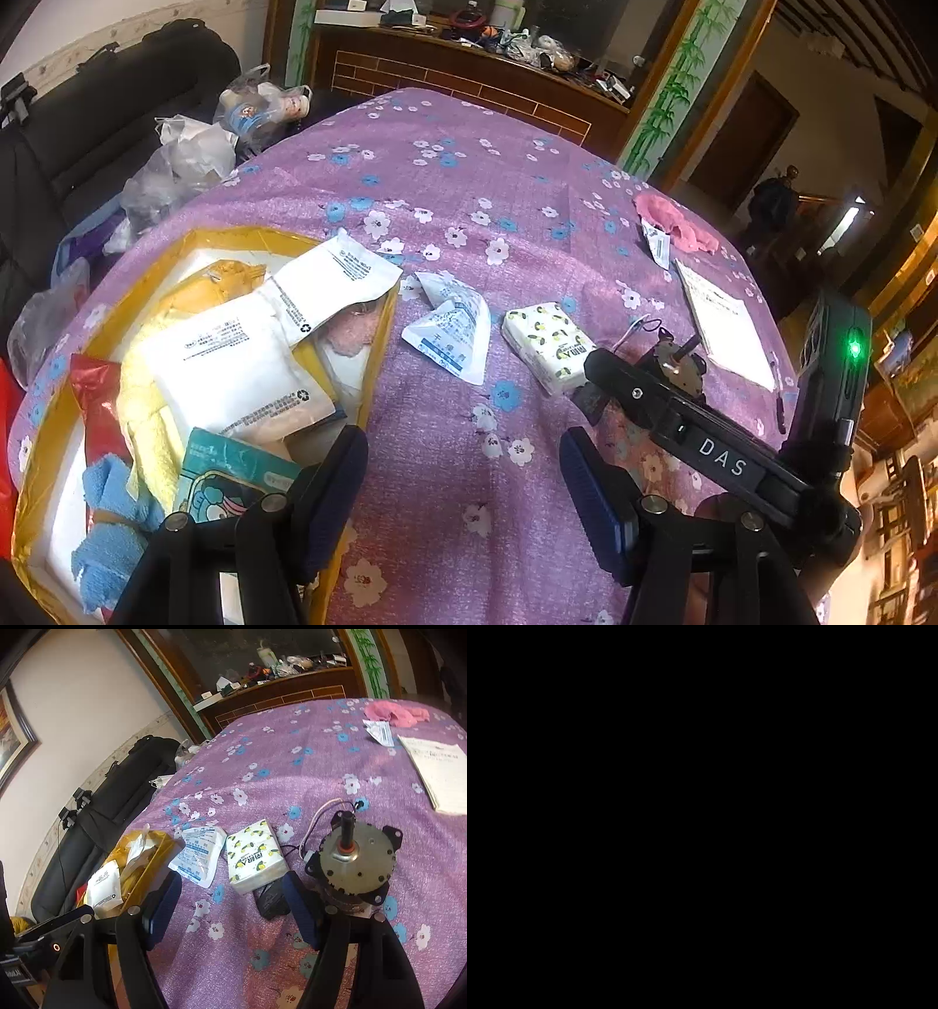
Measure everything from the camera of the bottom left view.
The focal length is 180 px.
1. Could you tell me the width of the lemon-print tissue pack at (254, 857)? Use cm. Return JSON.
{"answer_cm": 5.4}
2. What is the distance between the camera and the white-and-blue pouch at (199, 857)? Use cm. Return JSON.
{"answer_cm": 21.5}
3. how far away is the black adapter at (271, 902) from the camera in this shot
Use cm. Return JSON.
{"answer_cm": 14.3}
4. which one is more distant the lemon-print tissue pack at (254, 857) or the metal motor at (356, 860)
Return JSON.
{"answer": "lemon-print tissue pack"}
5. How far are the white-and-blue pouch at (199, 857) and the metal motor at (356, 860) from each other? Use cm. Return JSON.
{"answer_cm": 17.2}
